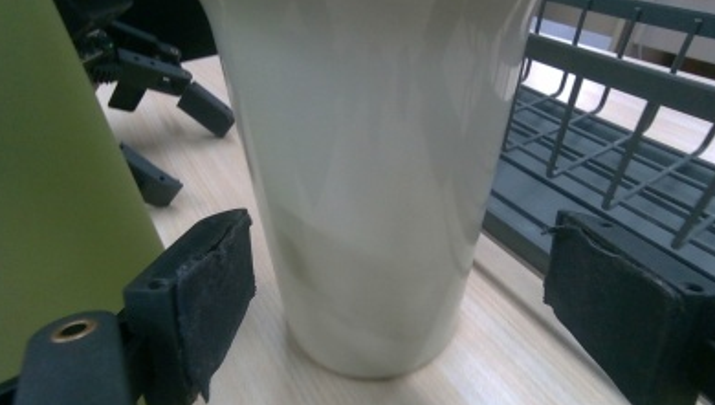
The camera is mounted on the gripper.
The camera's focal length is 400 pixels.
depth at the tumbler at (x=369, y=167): 4 inches
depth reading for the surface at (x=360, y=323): 5 inches
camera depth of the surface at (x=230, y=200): 10 inches
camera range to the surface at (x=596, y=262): 3 inches
